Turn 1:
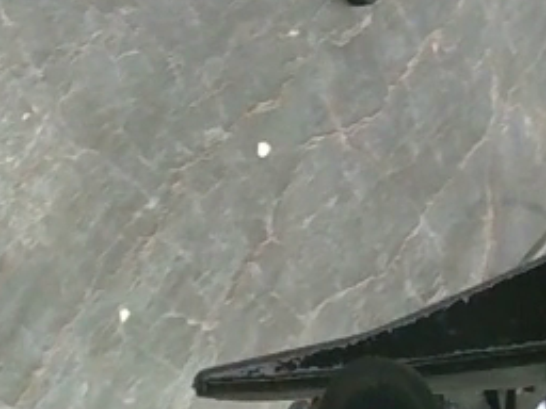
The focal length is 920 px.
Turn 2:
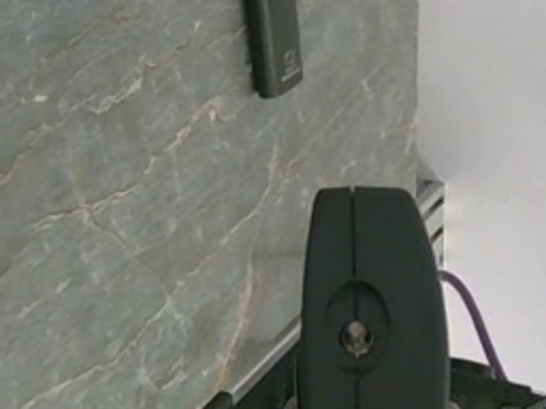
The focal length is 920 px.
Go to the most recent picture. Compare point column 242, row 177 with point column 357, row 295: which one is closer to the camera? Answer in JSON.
{"result": "point column 357, row 295"}
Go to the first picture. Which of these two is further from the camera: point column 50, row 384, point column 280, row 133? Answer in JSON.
{"result": "point column 280, row 133"}
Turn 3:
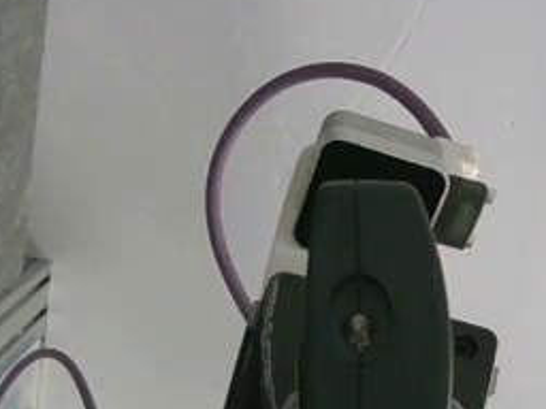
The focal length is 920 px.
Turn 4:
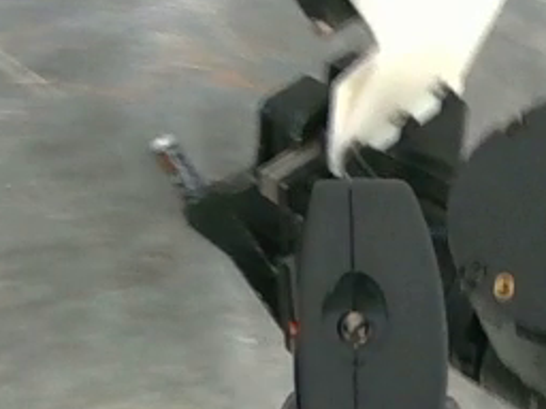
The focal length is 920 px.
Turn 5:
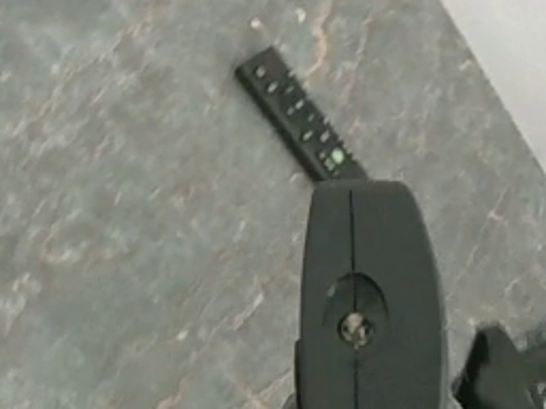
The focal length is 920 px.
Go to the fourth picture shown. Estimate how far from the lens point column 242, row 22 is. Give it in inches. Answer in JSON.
{"result_in": 16.7}
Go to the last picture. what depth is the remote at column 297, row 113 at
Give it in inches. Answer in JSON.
{"result_in": 23.0}
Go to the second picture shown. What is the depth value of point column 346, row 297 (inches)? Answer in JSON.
{"result_in": 3.6}
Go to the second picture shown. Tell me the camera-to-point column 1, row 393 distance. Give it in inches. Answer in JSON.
{"result_in": 14.1}
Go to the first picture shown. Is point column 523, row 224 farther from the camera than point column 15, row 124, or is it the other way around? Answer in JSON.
{"result": "point column 523, row 224"}
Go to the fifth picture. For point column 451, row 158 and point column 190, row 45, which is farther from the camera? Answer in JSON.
{"result": "point column 451, row 158"}
